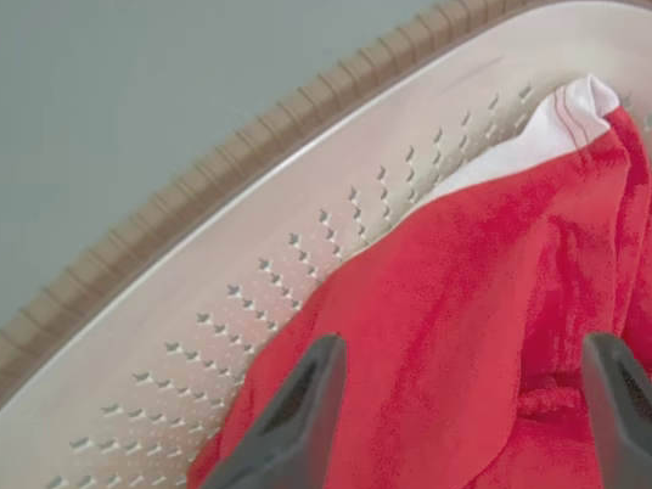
pixel (x=155, y=169) z distance from camera:
32.0 cm
pixel (x=645, y=11) z distance from camera:
16.0 cm
pixel (x=414, y=333) z distance from camera:
17.8 cm
pixel (x=197, y=225) z distance from camera:
15.1 cm
